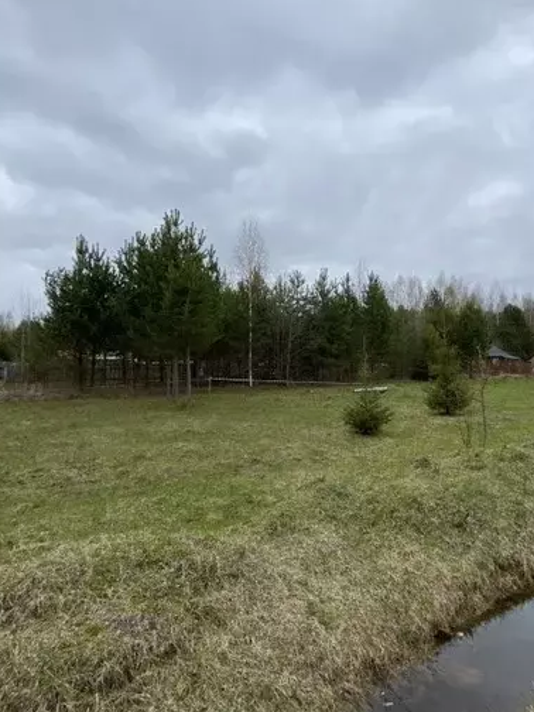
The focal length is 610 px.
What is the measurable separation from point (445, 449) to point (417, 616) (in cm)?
682

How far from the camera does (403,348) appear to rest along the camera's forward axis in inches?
1568

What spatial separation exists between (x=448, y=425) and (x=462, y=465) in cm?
677

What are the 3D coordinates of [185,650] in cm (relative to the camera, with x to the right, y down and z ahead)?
(-60, 222, 474)

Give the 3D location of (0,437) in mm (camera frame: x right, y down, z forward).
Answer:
(-6217, 1903, 15068)

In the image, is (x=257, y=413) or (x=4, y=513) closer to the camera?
(x=4, y=513)

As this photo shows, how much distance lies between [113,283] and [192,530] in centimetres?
2216

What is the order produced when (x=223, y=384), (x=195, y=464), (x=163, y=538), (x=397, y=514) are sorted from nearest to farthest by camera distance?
(x=163, y=538) → (x=397, y=514) → (x=195, y=464) → (x=223, y=384)

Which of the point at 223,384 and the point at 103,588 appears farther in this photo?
the point at 223,384

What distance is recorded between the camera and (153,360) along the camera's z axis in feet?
100

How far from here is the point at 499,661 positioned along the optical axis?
5373mm

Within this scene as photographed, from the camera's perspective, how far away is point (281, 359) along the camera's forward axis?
34.1 m

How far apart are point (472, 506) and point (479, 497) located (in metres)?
0.33

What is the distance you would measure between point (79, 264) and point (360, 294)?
18.5 metres

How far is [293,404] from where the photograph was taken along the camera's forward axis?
22972 millimetres

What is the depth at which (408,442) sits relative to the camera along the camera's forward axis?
13.7 meters

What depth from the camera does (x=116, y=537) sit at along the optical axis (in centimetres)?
655

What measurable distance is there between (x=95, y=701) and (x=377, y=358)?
3513 cm

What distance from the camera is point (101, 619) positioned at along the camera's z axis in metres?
4.95

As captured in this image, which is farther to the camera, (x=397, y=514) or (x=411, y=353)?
(x=411, y=353)

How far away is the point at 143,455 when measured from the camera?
39.6ft

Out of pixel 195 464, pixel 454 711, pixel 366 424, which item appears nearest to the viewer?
pixel 454 711

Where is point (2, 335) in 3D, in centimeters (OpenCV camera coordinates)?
(-2146, -170, 5200)
